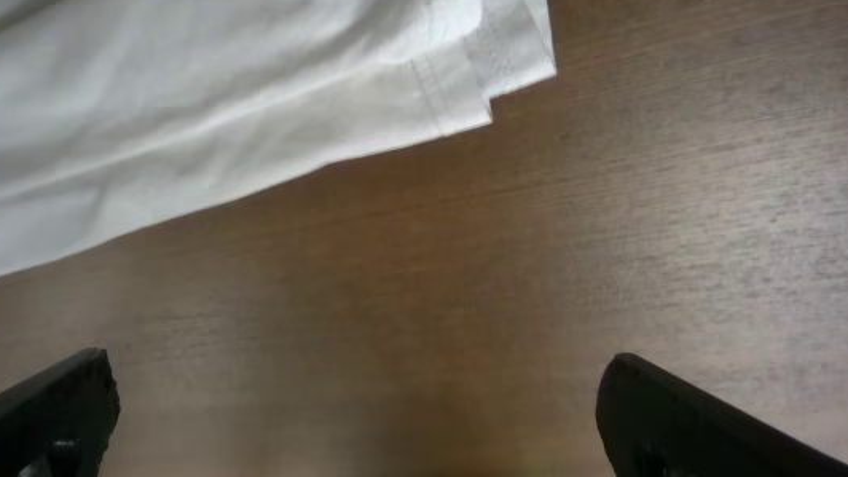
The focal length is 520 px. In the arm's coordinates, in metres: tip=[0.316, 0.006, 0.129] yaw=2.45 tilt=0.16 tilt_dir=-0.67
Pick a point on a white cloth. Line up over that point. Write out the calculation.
White cloth: at (129, 56)
Spot straight below the gripper: (413, 135)
Offset right in the image ≈ -0.125 m
Offset up in the image ≈ 0.029 m
Image right, in the arm's axes = (cos(yaw), sin(yaw)) = (cos(2.45), sin(2.45)) = (-0.770, 0.638)
Image up, in the arm's axes = (-sin(yaw), cos(yaw)) = (-0.638, -0.770)
Move = offset right * image right + offset up * image up = -0.125 * (-0.770, 0.638) + 0.029 * (-0.638, -0.770) = (0.078, -0.102) m
Target = tip + move = (0.316, 0.006) + (0.078, -0.102) = (0.394, -0.096) m
Distance to move = sqrt(0.078^2 + (-0.102)^2) = 0.128 m
Already lined up (within 0.02 m)? 0.128 >= 0.02, so no
